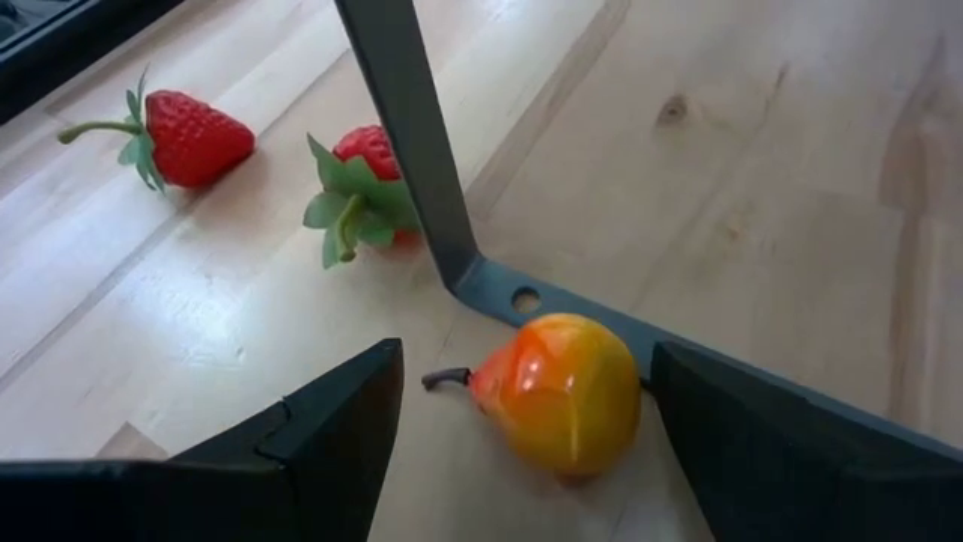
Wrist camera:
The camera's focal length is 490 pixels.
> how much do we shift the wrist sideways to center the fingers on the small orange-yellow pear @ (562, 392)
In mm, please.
4 millimetres right.
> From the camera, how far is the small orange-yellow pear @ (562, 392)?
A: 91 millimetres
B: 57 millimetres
A: 91 millimetres
